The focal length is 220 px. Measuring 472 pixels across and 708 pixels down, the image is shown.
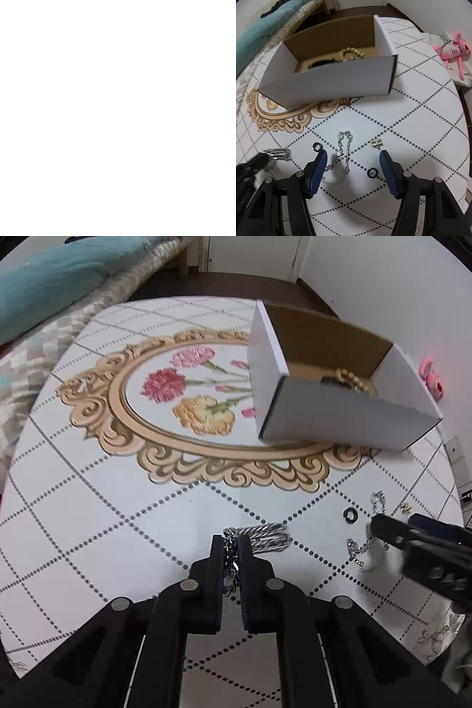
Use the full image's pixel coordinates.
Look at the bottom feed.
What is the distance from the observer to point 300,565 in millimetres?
144

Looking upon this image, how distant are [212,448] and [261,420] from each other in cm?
4.4

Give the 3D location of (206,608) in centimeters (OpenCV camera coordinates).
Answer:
(-1.0, 4.6, 6.4)

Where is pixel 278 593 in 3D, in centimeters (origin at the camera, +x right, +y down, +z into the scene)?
(1.5, 4.2, 6.8)

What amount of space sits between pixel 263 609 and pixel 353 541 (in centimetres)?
12.5

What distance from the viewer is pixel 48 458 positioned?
148 mm

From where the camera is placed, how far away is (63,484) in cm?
14.3

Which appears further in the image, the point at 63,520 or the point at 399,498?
the point at 399,498

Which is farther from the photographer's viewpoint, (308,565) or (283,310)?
(283,310)

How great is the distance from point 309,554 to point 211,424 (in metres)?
0.128

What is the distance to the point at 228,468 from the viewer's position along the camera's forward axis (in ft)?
0.547

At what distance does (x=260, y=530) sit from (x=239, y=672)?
10.6cm

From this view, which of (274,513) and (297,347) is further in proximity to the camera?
(297,347)

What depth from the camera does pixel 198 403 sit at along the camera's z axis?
18.9 centimetres

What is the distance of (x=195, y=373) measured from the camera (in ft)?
0.671

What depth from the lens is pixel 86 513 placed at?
0.137m

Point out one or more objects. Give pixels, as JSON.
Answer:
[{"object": "thick silver chain", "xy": [267, 535]}]

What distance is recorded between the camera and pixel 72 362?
0.200 meters
